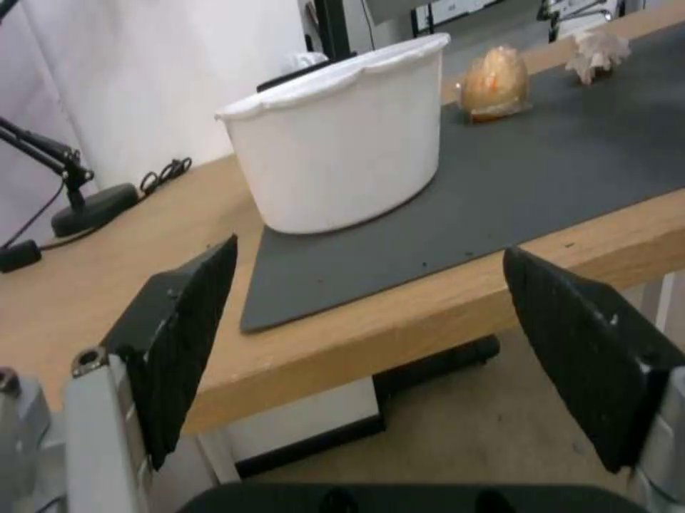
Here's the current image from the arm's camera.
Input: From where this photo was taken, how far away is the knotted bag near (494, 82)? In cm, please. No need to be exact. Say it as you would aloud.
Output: forty-one centimetres
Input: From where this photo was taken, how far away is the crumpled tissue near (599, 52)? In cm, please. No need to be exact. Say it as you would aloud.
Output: forty-two centimetres
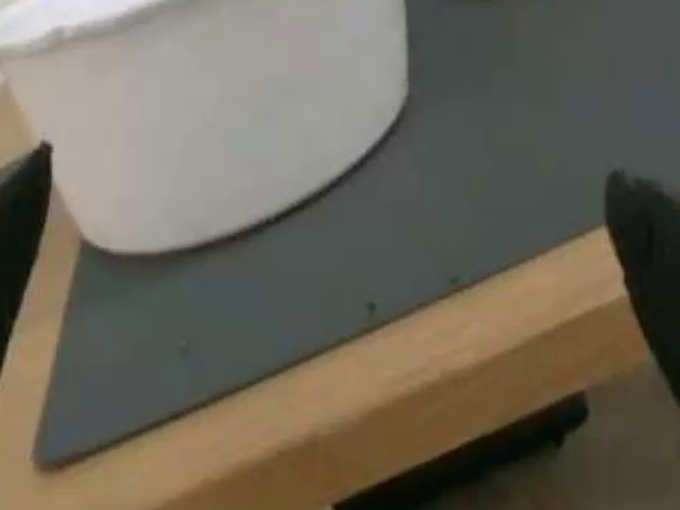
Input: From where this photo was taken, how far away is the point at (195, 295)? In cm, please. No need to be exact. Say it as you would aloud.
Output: thirty-one centimetres
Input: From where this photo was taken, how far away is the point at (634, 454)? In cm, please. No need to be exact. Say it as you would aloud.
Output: one hundred twenty-five centimetres
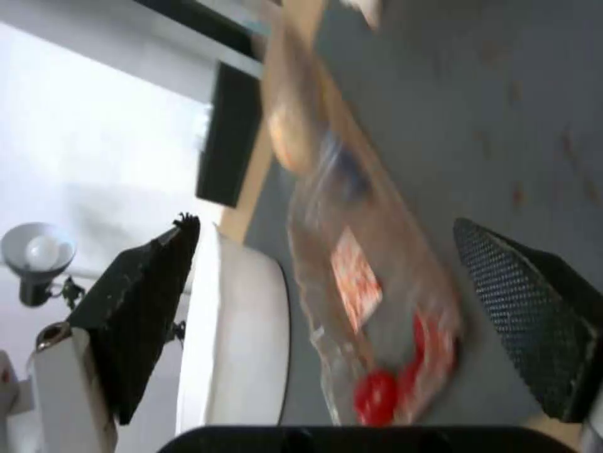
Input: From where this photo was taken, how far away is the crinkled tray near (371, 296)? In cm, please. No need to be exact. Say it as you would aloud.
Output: twenty-three centimetres
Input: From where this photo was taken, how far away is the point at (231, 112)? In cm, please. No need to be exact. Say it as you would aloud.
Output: sixty centimetres
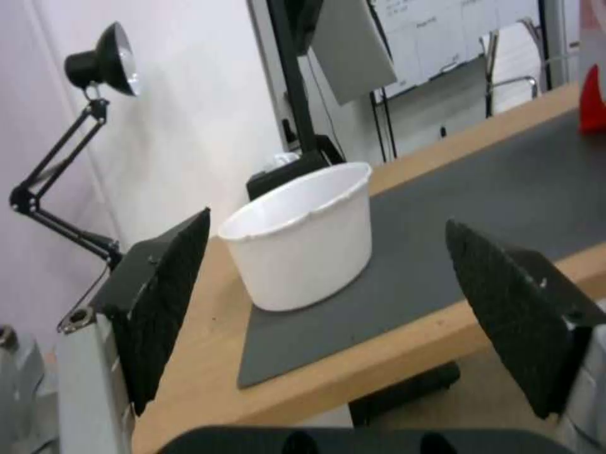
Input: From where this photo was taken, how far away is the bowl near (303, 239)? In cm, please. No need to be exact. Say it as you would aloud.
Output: thirty-six centimetres
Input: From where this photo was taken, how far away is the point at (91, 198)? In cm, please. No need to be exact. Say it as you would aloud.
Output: eighty-six centimetres
